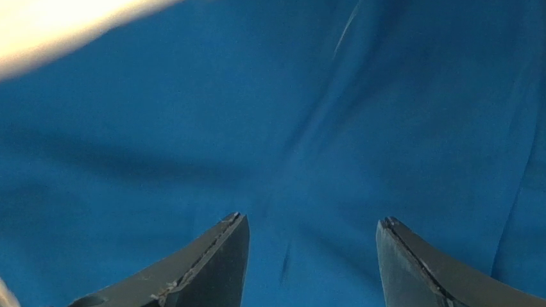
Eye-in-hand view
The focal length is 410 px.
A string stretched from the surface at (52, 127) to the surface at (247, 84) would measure 0.205 meters.
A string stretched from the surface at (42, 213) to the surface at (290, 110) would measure 0.324 meters.
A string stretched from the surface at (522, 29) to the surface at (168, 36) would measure 0.213 meters.
